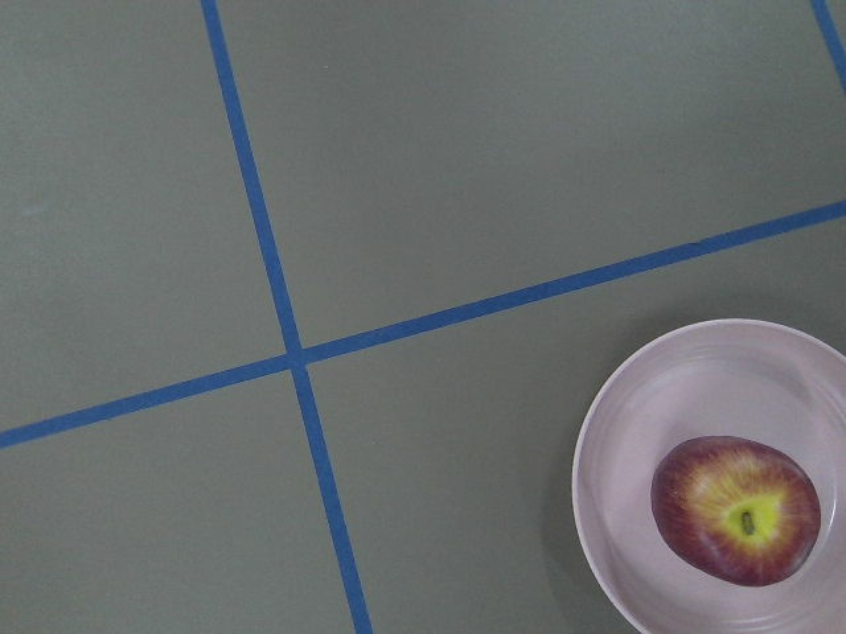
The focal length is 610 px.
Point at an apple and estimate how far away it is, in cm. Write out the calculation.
Location: (735, 507)
Edges: (712, 574), (756, 443)
Apparent size = sqrt((756 - 712)**2 + (574 - 443)**2) = 138 px
Physical size ~ 7.5 cm
Depth = focal length * physical size / apparent size = 610 * 7.5 / 138 = 33.2 cm
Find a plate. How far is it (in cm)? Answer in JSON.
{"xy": [750, 379], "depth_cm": 38.5}
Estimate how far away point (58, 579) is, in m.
0.384
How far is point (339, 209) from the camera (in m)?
0.409
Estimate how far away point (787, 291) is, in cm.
39.7
